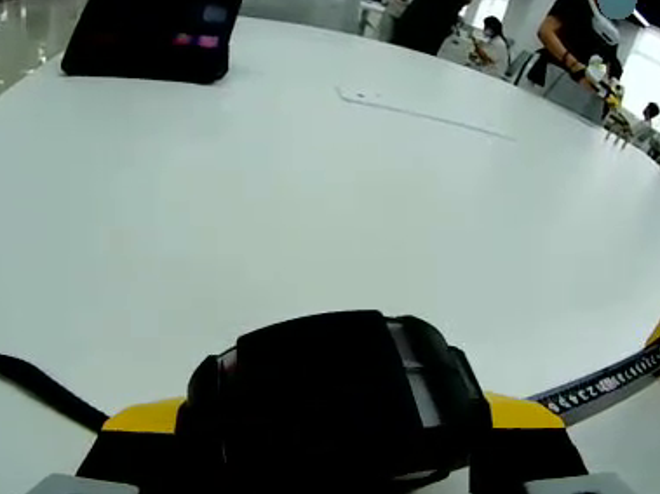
Can you see whether the spot at pixel (523, 159) or the spot at pixel (608, 225) is farther from the camera? Use a full sentence.
Of the spot at pixel (523, 159) and the spot at pixel (608, 225), the more remote from the camera is the spot at pixel (523, 159).

Please tell me the depth of the spot at pixel (133, 178) as seen from the camera. I need it in centimetres. Use a full sentence.
Measured from the camera, the spot at pixel (133, 178) is 24.4 centimeters away.

From this vantage point, how far off is the spot at pixel (516, 9) in centimetres? Answer in a sentence.
The distance from the camera to the spot at pixel (516, 9) comes out to 470.4 centimeters.

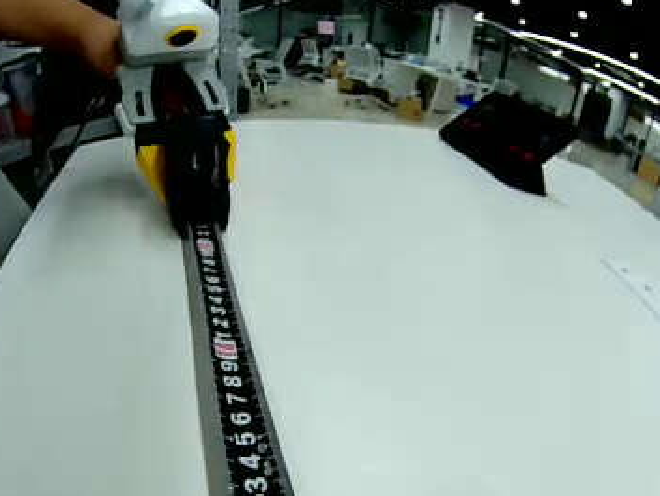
Can you see whether the spot at pixel (386, 358) or the spot at pixel (516, 204) is farther from the camera? Use a full sentence.
Of the spot at pixel (386, 358) and the spot at pixel (516, 204), the more remote from the camera is the spot at pixel (516, 204).

Please tell me the depth of the spot at pixel (113, 311) as seen from the camera. I need it in centimetres. Use a full sentence.
Measured from the camera, the spot at pixel (113, 311) is 20.2 centimeters away.

From this vantage point, how far off is the spot at pixel (42, 148) in centimetres? Answer in a sentence.
The distance from the camera to the spot at pixel (42, 148) comes out to 90.4 centimeters.

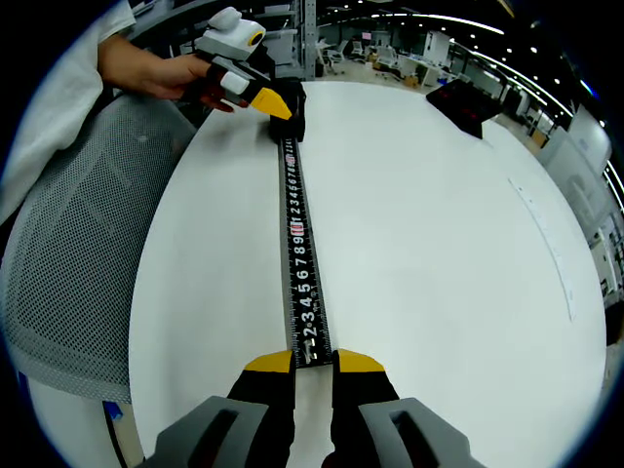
Can you see whether the spot at pixel (157, 221) or the spot at pixel (279, 362) is farther from the camera? Use a full sentence.
Of the spot at pixel (157, 221) and the spot at pixel (279, 362), the more remote from the camera is the spot at pixel (157, 221).

Please tell me the depth of the spot at pixel (189, 400) as seen from the camera. I need it in centimetres. Use a full sentence.
Measured from the camera, the spot at pixel (189, 400) is 10.3 centimeters away.

From this vantage point, how far off is the spot at pixel (292, 273) in centimetres? Answer in a sentence.
The distance from the camera to the spot at pixel (292, 273) comes out to 14.7 centimeters.

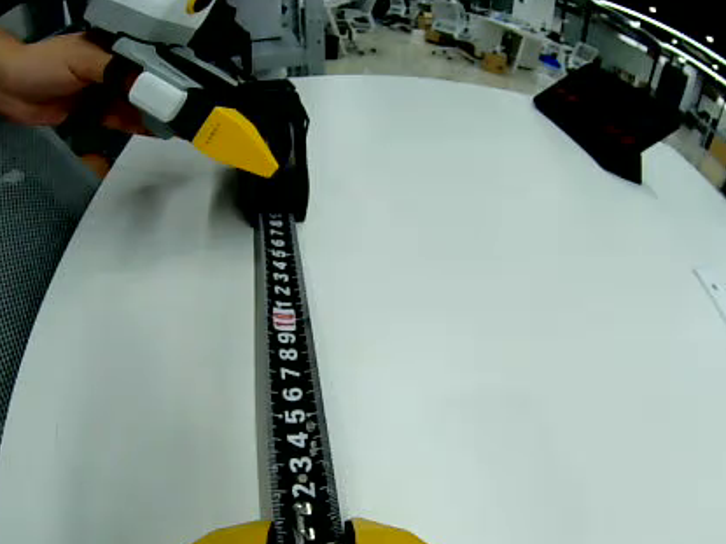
Can you see whether the spot at pixel (58, 389) or the spot at pixel (261, 532) is farther from the camera? Use a full sentence.
Of the spot at pixel (58, 389) and the spot at pixel (261, 532), the more remote from the camera is the spot at pixel (58, 389).

Please tell me the depth of the spot at pixel (462, 385) as seen from the camera. I need it in centimetres. Use a full sentence.
Measured from the camera, the spot at pixel (462, 385) is 16.9 centimeters away.

From this vantage point, how far off is the spot at pixel (373, 254) in centimetres? Answer in a sentence.
The distance from the camera to the spot at pixel (373, 254) comes out to 22.6 centimeters.

